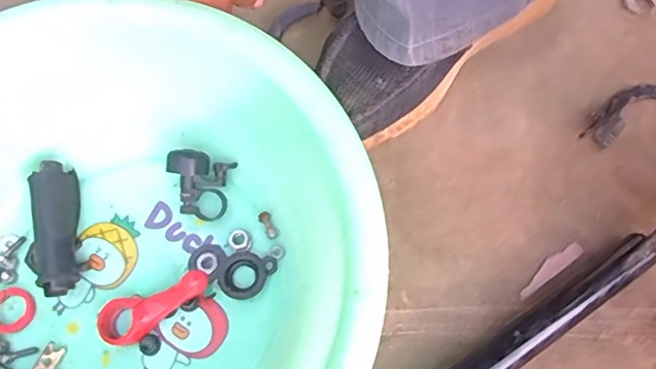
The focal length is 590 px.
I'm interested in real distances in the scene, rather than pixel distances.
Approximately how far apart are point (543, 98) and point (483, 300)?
0.600ft

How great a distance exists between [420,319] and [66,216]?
28.1 centimetres

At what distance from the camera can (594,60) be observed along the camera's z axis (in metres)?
0.506

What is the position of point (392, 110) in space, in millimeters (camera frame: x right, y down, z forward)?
(51, -58, 462)

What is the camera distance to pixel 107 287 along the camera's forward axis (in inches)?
17.75

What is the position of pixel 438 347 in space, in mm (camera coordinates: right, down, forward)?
(81, 120, 428)

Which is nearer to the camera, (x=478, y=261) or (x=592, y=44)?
(x=478, y=261)

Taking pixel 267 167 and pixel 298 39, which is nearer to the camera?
pixel 267 167

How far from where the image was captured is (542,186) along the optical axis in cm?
47.4

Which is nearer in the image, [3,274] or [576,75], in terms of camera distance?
[3,274]

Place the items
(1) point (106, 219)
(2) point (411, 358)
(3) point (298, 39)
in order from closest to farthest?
(2) point (411, 358) → (1) point (106, 219) → (3) point (298, 39)

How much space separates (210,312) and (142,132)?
15.8 cm

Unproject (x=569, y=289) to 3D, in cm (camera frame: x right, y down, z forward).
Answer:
(17.5, 7.6, 42.3)

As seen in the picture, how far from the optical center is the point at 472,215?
0.468 meters

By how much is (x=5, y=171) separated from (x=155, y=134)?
11.4 cm

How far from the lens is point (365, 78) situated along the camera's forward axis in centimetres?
46.4

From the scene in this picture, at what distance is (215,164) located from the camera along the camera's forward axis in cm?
47.1

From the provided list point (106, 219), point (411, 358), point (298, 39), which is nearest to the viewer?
point (411, 358)

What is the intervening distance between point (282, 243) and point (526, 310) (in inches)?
7.48

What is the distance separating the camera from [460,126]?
49.4 cm

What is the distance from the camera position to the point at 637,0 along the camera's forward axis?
0.525m

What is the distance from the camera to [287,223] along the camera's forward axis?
45.4 centimetres

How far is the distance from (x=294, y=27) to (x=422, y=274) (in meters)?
0.247
